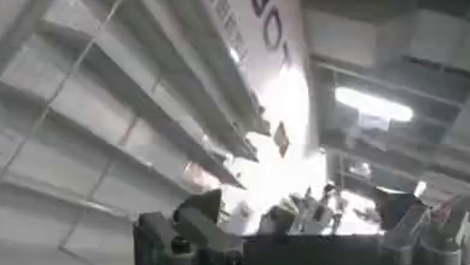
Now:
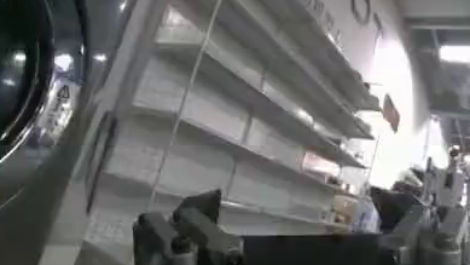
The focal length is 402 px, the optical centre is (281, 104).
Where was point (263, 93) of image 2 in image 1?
[154, 98]
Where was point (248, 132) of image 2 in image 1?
[128, 133]
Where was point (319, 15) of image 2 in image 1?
[230, 32]
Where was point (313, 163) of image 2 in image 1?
[193, 176]
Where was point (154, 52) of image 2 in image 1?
[37, 28]
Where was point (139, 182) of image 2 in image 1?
out of view
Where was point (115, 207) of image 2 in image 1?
out of view
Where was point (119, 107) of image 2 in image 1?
out of view
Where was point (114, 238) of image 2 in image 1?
out of view
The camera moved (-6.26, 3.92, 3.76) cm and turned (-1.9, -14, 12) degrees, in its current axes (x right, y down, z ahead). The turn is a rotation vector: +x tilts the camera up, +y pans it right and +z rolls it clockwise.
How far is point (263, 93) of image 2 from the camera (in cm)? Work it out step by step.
Match in image 1: (154, 98)
Lens distortion: small
With the camera's turn undone = (154, 98) rotated by (1.9, 14, -12) degrees = (256, 101)
Shift in y = 101 − 93 = 8 px, too small to triangulate
Depth ≈ 224.3 cm
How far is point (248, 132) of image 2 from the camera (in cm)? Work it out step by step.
Match in image 1: (128, 133)
Lens distortion: small
With the camera's turn undone = (128, 133) rotated by (1.9, 14, -12) degrees = (240, 138)
Shift in x = 240 − 248 = -8 px, too small to triangulate
Depth ≈ 274.4 cm
